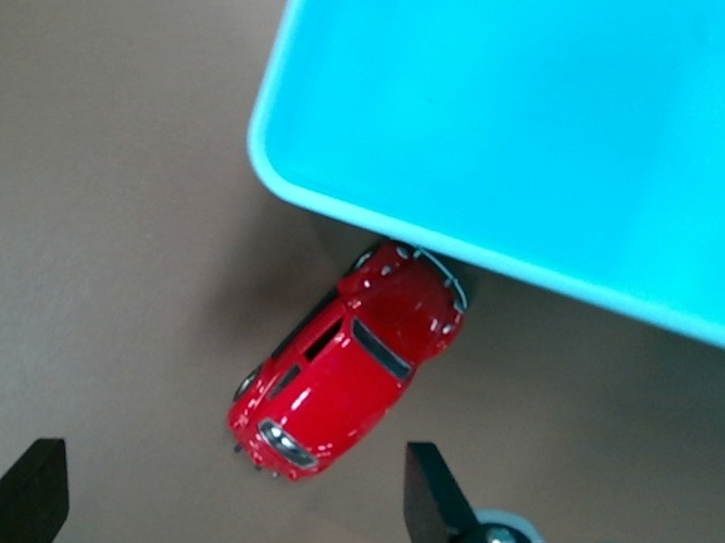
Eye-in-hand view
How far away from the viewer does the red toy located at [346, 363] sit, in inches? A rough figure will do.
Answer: 9 inches or so.
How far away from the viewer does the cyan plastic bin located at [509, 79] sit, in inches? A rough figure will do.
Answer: 9 inches or so.
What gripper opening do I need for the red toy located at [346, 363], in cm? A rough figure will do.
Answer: About 5 centimetres.
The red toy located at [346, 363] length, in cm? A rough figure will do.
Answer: Maybe 11 centimetres.
